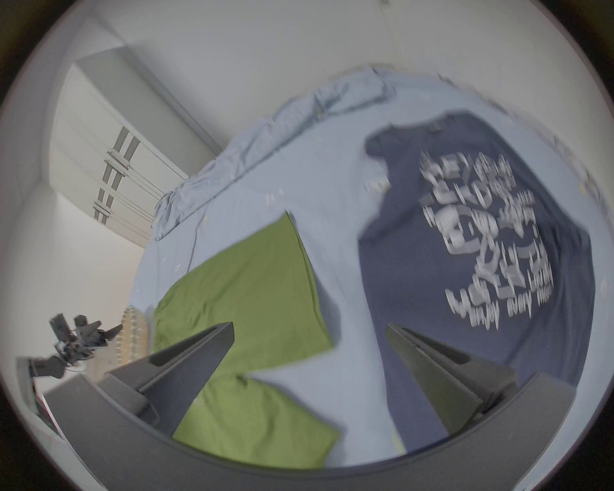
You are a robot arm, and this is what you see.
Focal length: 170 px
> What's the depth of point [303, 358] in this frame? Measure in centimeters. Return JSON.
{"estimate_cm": 16.4}
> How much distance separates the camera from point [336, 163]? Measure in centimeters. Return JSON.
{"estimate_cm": 32.2}
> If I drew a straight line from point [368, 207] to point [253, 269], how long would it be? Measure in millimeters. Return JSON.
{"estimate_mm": 214}
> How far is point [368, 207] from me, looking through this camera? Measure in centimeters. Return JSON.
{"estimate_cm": 23.6}
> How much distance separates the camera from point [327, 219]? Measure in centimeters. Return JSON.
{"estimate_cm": 26.0}
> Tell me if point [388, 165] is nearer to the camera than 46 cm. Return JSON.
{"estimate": true}
